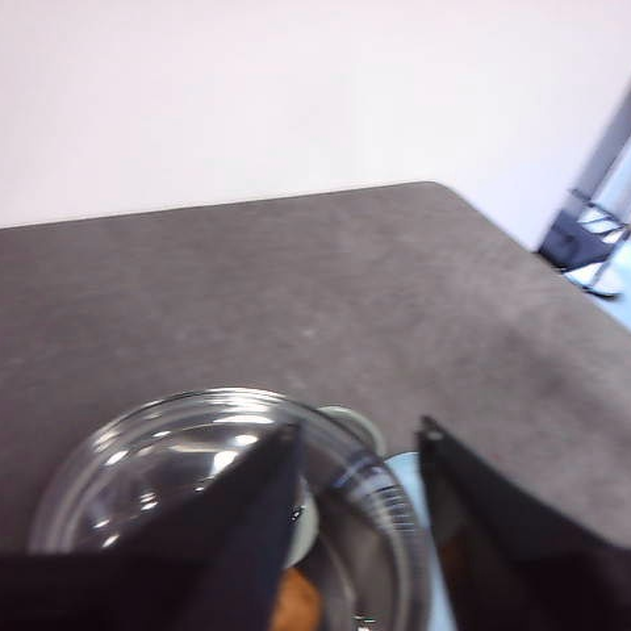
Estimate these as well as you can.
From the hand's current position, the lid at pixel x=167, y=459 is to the left.
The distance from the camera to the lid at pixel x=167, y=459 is 397mm.
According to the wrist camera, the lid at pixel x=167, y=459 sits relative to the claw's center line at 156mm down.
